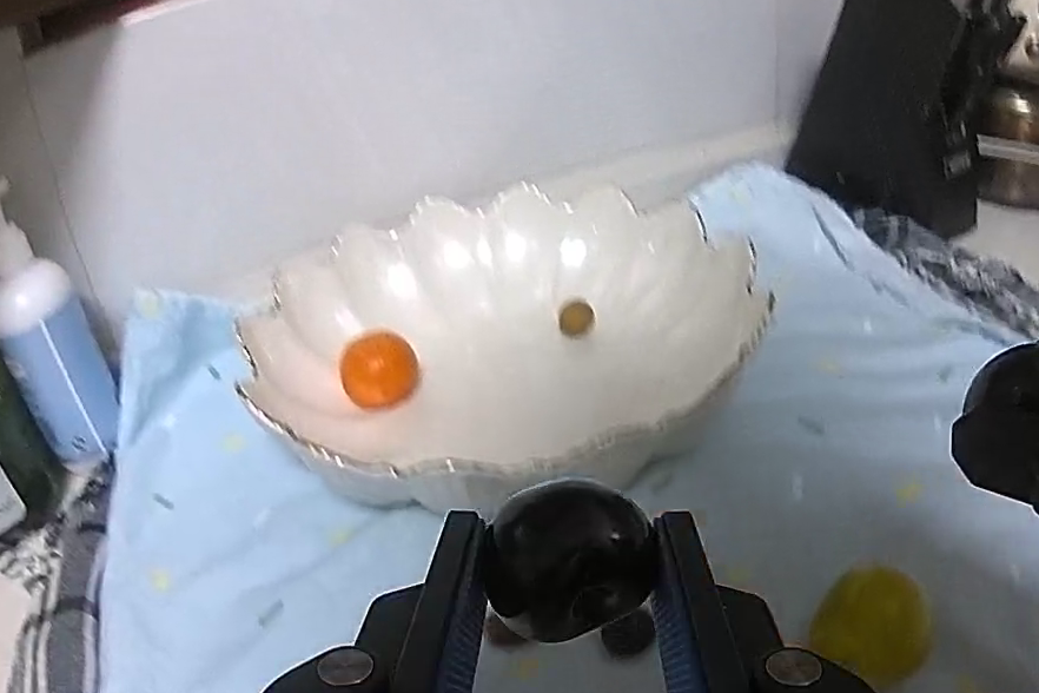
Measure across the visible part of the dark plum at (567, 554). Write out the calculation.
Real size ~ 2.5 cm
Endpoints: (552, 482), (585, 634)
Size in the image = sqrt((585 - 552)**2 + (634 - 482)**2) = 156 px
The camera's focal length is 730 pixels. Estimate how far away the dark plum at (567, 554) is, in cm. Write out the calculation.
Distance from the camera = focal length * real size / size in the image = 730 * 2.5 / 156 = 11.7 cm
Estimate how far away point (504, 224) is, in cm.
49.4
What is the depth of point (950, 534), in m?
0.294
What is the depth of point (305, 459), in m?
0.290
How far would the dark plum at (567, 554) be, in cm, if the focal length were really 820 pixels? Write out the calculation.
Distance from the camera = focal length * real size / size in the image = 820 * 2.5 / 156 = 13.1 cm
